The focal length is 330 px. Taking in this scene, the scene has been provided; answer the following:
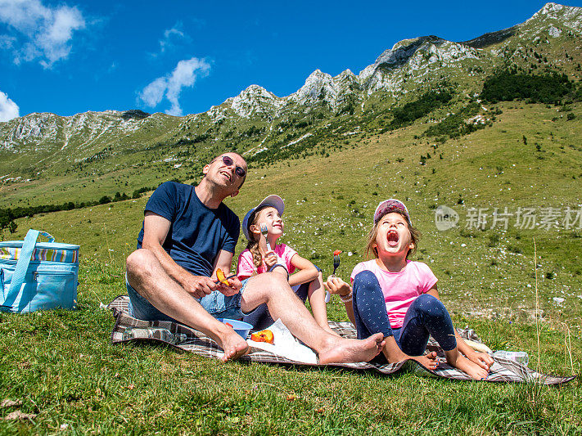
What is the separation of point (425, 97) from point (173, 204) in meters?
66.7

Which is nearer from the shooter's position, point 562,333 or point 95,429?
point 95,429

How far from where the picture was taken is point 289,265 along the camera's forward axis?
507 centimetres

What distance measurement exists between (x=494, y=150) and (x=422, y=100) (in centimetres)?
3872

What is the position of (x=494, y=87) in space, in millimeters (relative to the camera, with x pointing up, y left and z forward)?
(20965, -32477, 52363)

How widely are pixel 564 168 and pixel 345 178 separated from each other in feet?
50.7

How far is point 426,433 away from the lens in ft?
6.56

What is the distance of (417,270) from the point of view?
12.7 feet

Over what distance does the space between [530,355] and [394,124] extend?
2075 inches

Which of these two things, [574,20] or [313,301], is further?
[574,20]

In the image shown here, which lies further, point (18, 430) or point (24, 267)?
point (24, 267)

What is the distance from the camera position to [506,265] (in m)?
13.9

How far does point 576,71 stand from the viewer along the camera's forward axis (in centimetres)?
5531

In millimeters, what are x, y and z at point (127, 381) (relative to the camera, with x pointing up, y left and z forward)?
(-1147, 1147, 2276)

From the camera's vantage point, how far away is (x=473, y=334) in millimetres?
5183

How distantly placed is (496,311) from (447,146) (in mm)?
25658

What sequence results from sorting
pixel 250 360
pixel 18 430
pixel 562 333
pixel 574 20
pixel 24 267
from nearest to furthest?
pixel 18 430
pixel 250 360
pixel 24 267
pixel 562 333
pixel 574 20

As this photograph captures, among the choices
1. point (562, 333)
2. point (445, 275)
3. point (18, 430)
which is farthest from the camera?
point (445, 275)

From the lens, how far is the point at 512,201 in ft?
64.2

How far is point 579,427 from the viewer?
2.21 m

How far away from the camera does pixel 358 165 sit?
1317 inches

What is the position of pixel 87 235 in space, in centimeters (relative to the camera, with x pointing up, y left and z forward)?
(-126, 1492, 2376)

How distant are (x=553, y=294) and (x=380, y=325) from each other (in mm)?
11527
